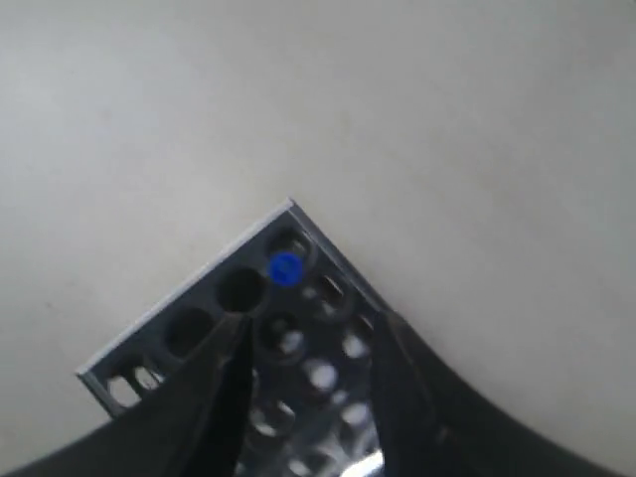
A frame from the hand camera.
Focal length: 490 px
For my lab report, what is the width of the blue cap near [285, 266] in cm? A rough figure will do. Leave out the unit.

1

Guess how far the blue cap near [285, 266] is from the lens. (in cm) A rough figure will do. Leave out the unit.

17

